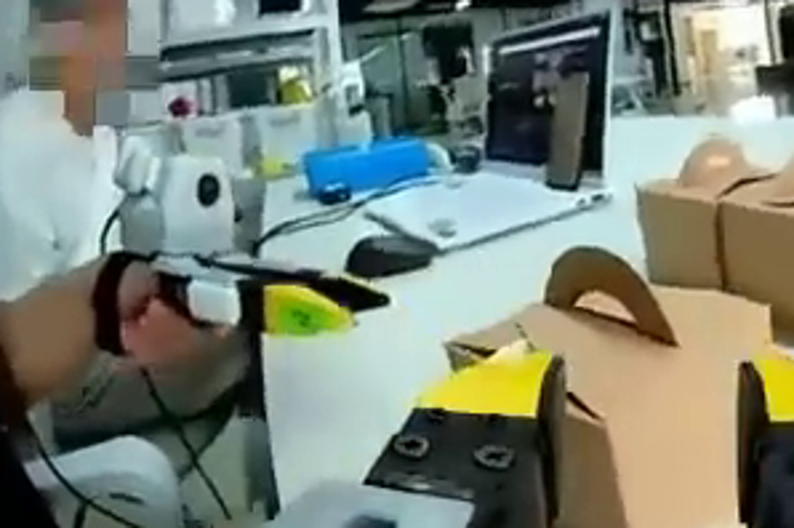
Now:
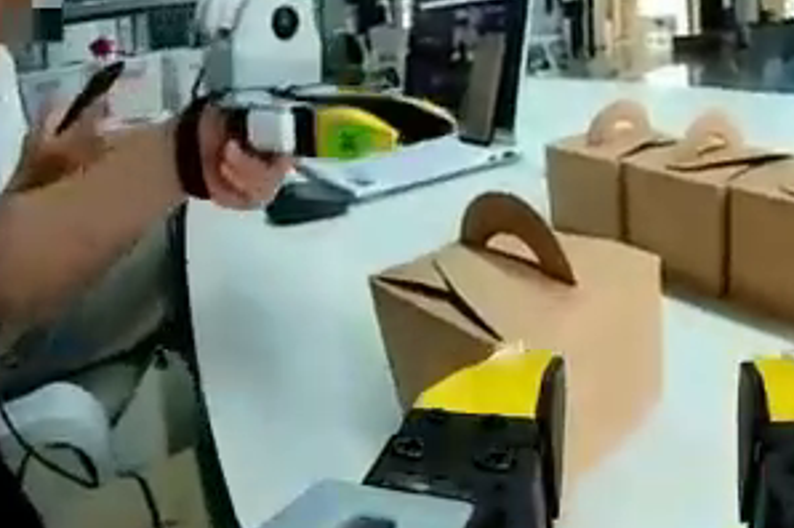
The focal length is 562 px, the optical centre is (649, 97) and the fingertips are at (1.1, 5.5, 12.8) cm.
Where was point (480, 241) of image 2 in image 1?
[568, 301]
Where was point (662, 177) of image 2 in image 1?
[761, 214]
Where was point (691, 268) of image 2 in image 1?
out of view
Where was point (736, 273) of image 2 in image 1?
out of view
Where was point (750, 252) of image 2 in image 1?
out of view
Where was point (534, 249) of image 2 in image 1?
[628, 307]
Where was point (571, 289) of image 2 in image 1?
[671, 349]
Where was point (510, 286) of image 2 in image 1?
[602, 348]
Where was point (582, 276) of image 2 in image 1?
[682, 333]
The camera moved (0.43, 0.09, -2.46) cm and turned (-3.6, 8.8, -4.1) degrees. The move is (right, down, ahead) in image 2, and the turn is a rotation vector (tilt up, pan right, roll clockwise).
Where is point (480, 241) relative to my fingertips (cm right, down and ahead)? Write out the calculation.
In image 1: (568, 301)
Lens distortion: small
With the camera's turn undone = (568, 301) rotated by (3.6, -8.8, 4.1) degrees = (466, 259)
Disparity in y = 259 − 241 = 18 px
Pixels from centre = 259 − 97 = 162 px
Depth = (focal length × move down − pixels from centre × move ahead) / disparity = (562 × 0.09 − 162 × (-2.46)) / 18 = (50.58 − (-398.52)) / 18 = 449.1 / 18 = 25.0 cm
Right of the camera ≈ -8.0 cm
Down from the camera ≈ 6.8 cm
From the fingertips = (right, down, depth) − fingertips = (-8.0, 6.8, 25.0) − (1.1, 5.5, 12.8) = (-9.1, 1.3, 12.2) cm
Between the fingers? no
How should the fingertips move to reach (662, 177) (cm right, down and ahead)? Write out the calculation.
In image 1: (761, 214)
Lens distortion: small
With the camera's turn undone = (761, 214) rotated by (3.6, -8.8, 4.1) degrees = (665, 180)
Disparity in x = 665 − 662 = 3 px, too small to triangulate
Depth ≈ 39.0 cm
Right of the camera = (x − centre x) × depth / focal length = (662 − 649) × 39.0 / 562 = 0.9 cm
Down from the camera = (y − centre y) × depth / focal length = (177 − 97) × 39.0 / 562 = 5.6 cm
From the fingertips = (right, down, depth) − fingertips = (0.9, 5.6, 39.0) − (1.1, 5.5, 12.8) = (-0.2, 0.1, 26.2) cm
Between the fingers? no
